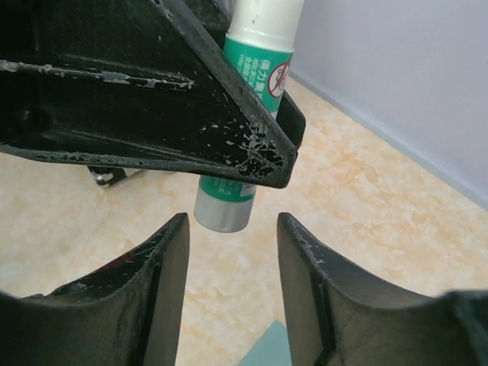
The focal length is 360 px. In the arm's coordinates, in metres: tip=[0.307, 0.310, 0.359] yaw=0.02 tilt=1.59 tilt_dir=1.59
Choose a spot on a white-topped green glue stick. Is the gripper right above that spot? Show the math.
White-topped green glue stick: at (258, 46)
Spot straight below the gripper: (233, 220)
Gap right in the picture ≈ 0.006 m
Gap up in the picture ≈ 0.001 m
Picture right, in the arm's axes = (cos(yaw), sin(yaw)) = (cos(0.02), sin(0.02)) = (1.000, 0.020)
Picture up, in the arm's axes = (-sin(yaw), cos(yaw)) = (-0.020, 1.000)
Move = gap right * picture right + gap up * picture up = 0.006 * (1.000, 0.020) + 0.001 * (-0.020, 1.000) = (0.006, 0.001) m
New position = tip + move = (0.307, 0.310) + (0.006, 0.001) = (0.313, 0.311) m
Length of the move = sqrt(0.006^2 + 0.001^2) = 0.006 m
Lined up (within 0.02 m)? 0.006 < 0.02, so yes
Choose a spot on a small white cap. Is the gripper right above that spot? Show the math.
Small white cap: at (270, 1)
Spot straight below the gripper: (233, 220)
Gap right in the picture ≈ 0.009 m
Gap up in the picture ≈ 0.006 m
Picture right, in the arm's axes = (cos(yaw), sin(yaw)) = (cos(0.02), sin(0.02)) = (1.000, 0.020)
Picture up, in the arm's axes = (-sin(yaw), cos(yaw)) = (-0.020, 1.000)
Move = gap right * picture right + gap up * picture up = 0.009 * (1.000, 0.020) + 0.006 * (-0.020, 1.000) = (0.009, 0.006) m
New position = tip + move = (0.307, 0.310) + (0.009, 0.006) = (0.316, 0.316) m
Length of the move = sqrt(0.009^2 + 0.006^2) = 0.011 m
Lined up (within 0.02 m)? 0.011 < 0.02, so yes
